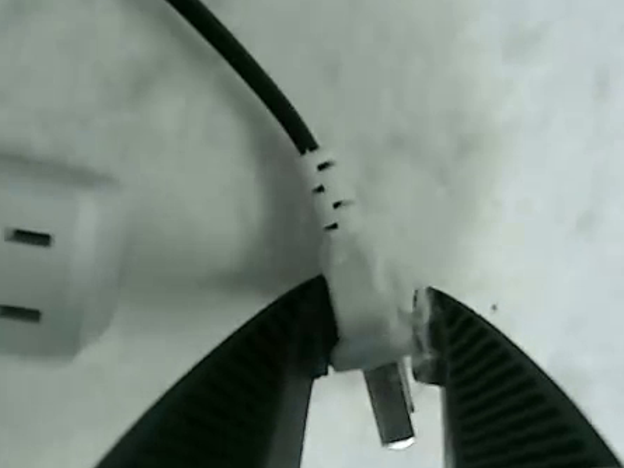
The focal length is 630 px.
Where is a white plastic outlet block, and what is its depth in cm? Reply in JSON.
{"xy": [24, 252], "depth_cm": 10.7}
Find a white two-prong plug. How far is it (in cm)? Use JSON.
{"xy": [347, 272], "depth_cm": 11.4}
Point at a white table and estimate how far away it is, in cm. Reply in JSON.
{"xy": [614, 97], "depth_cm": 13.0}
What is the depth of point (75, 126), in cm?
11.3
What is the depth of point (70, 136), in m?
0.11
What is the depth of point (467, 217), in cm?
12.8
